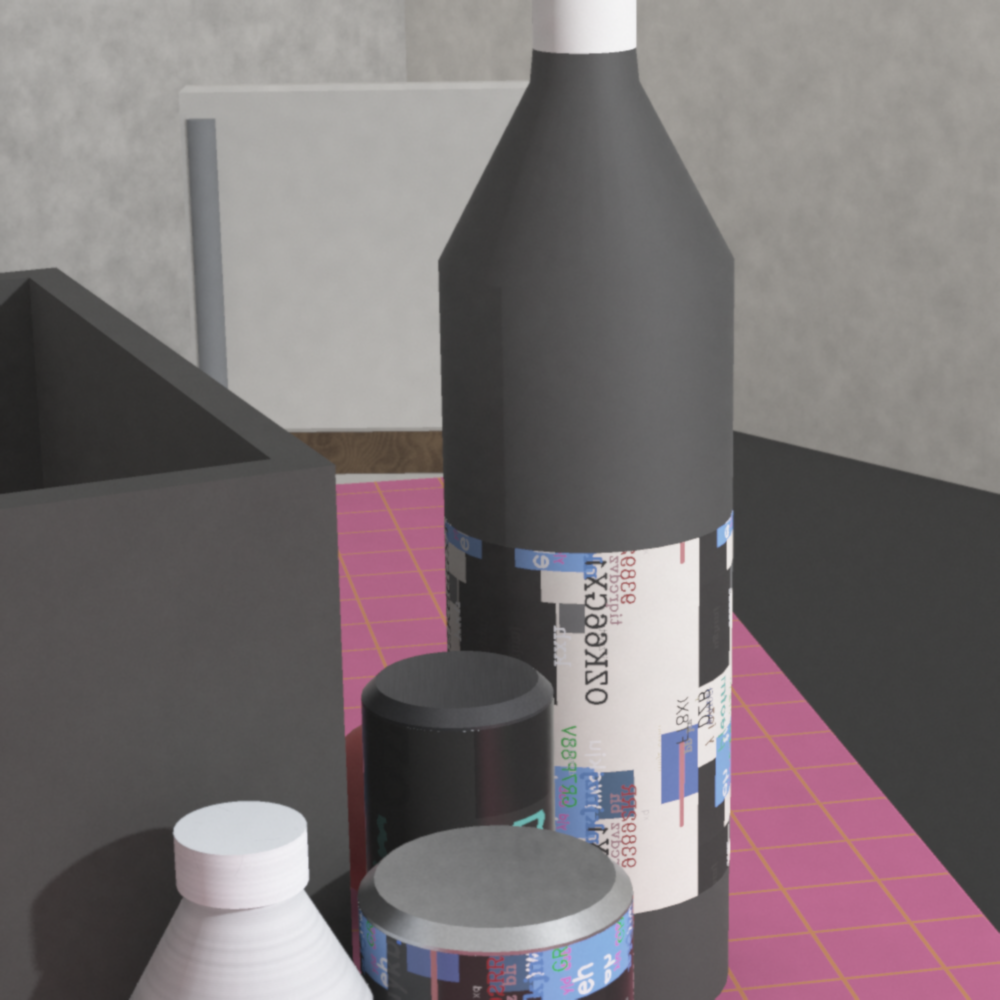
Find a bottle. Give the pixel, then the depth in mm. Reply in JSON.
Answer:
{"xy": [602, 472], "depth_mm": 753}

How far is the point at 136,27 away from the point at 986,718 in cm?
207.3

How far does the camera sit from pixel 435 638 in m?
1.152

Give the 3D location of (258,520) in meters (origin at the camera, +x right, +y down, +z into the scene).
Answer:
(-0.056, 0.005, 0.612)

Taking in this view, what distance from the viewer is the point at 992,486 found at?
13.554 feet

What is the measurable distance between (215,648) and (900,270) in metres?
3.650

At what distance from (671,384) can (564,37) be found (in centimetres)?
10.3

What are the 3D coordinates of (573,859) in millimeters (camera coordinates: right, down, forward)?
(18, 87, 636)

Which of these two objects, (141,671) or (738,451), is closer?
(141,671)

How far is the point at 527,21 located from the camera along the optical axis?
4673mm

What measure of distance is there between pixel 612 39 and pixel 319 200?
5.924ft

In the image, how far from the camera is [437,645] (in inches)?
45.02

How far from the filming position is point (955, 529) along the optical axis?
394.9cm

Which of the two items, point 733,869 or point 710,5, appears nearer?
point 733,869

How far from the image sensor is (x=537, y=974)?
1.973ft

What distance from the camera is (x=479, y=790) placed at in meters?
0.704

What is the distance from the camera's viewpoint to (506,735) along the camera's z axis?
70.3 cm

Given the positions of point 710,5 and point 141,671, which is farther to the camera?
point 710,5
